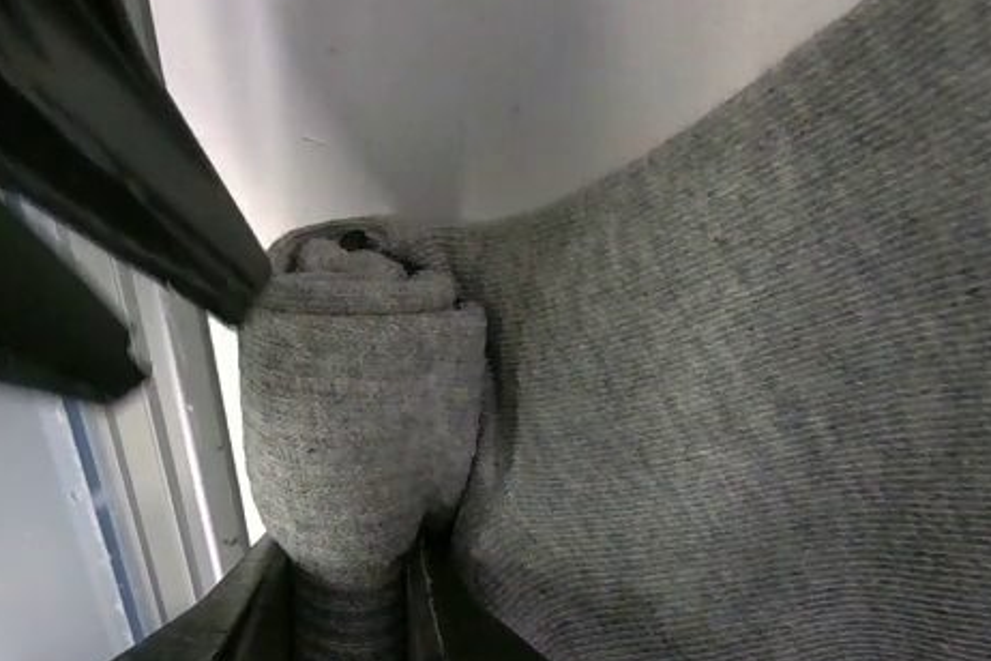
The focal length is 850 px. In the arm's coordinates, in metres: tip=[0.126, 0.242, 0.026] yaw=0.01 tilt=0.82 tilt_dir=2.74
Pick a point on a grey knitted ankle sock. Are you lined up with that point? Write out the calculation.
Grey knitted ankle sock: pixel (361, 350)
Spot straight below the gripper: (390, 522)
Gap right in the picture ≈ 0.014 m (as if seen from straight overhead; perspective puts the point's pixel left of the landing spot)
Gap up in the picture ≈ 0.047 m
Picture right, in the arm's axes = (cos(yaw), sin(yaw)) = (cos(0.01), sin(0.01)) = (1.000, 0.010)
Picture up, in the arm's axes = (-sin(yaw), cos(yaw)) = (-0.010, 1.000)
Move = gap right × picture right + gap up × picture up = 0.014 × (1.000, 0.010) + 0.047 × (-0.010, 1.000) = (0.014, 0.047) m
Target = tip + move = (0.126, 0.242) + (0.014, 0.047) = (0.140, 0.289) m
Length of the move = √(0.014² + 0.047²) = 0.049 m
Lined up (within 0.02 m)? 0.049 ≥ 0.02, so no
